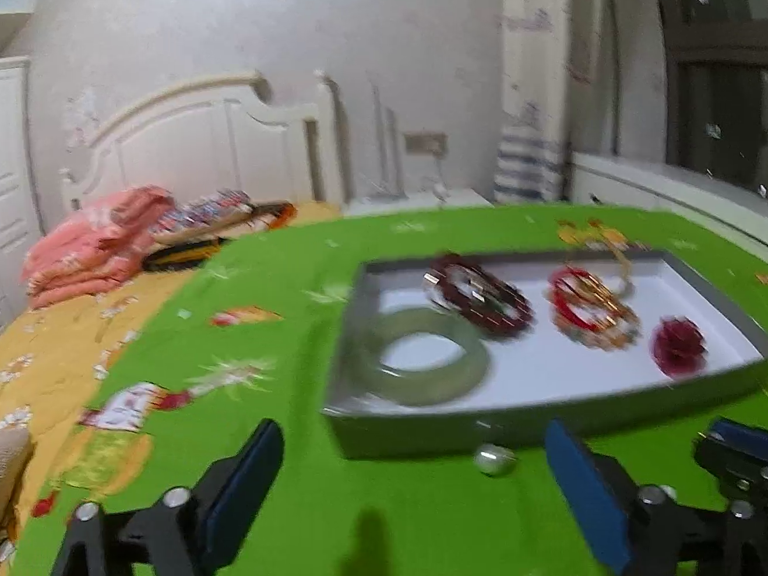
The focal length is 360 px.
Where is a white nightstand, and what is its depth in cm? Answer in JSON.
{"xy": [462, 196], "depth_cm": 128.3}
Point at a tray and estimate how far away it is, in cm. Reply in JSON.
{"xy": [543, 375], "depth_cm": 20.5}
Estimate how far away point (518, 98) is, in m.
1.00
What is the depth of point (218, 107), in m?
1.12
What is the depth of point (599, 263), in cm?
29.1
